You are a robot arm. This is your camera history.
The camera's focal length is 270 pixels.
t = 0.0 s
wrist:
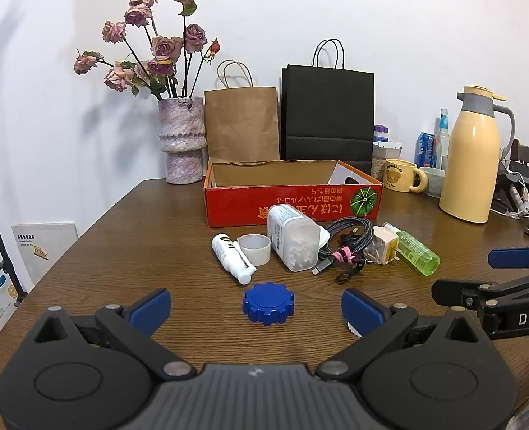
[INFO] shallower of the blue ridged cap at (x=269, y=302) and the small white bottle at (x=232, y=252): The blue ridged cap
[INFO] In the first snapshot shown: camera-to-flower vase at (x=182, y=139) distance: 26 in
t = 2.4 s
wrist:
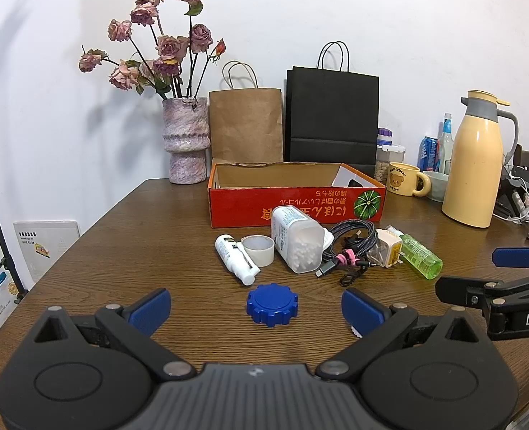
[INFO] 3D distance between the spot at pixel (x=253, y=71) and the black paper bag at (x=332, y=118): 11 in
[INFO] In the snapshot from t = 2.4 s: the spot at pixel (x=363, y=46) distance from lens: 28 in
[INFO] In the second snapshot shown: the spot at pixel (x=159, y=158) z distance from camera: 32 in
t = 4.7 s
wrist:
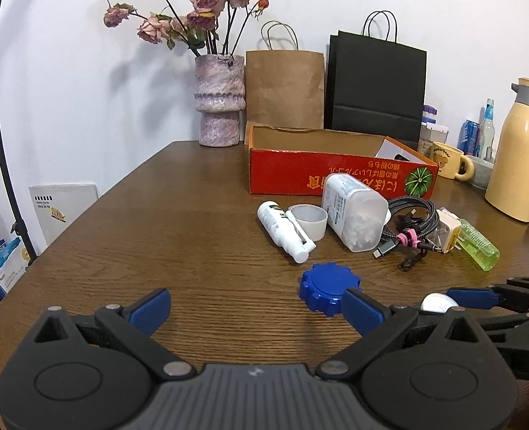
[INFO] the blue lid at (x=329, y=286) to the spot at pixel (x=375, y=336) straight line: 6 in
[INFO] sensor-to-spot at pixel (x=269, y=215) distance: 12 in
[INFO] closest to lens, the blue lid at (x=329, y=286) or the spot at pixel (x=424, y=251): The blue lid at (x=329, y=286)
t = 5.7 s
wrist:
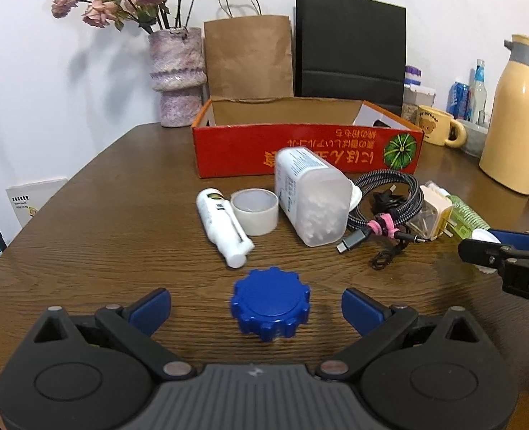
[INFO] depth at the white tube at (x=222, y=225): 9 in
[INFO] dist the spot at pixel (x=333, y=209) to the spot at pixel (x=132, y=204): 9 in
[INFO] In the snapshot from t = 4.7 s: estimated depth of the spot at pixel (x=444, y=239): 11 in
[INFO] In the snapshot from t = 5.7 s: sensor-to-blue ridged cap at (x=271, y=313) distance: 6 in
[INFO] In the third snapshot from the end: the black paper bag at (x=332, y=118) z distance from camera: 27 in
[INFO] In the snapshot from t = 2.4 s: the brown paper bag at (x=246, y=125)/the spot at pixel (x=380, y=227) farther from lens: The brown paper bag at (x=246, y=125)
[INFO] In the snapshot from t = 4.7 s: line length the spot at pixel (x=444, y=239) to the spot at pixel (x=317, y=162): 8 in
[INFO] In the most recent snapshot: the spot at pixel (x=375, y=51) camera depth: 19 in
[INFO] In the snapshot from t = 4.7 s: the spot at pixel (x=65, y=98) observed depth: 27 in
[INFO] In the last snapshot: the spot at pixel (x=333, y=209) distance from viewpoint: 9 in
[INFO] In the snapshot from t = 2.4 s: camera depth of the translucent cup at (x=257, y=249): 15 in
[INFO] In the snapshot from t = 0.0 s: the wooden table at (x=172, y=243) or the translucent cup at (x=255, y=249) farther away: The wooden table
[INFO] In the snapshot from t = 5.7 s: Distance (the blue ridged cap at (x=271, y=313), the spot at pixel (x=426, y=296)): 5 in
